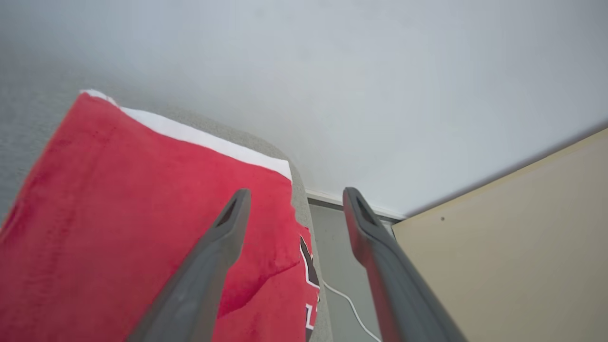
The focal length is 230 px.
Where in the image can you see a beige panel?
(512,237)

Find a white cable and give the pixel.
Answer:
[357,318]

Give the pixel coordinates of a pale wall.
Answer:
(361, 86)

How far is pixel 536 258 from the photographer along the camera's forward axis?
1.905 feet
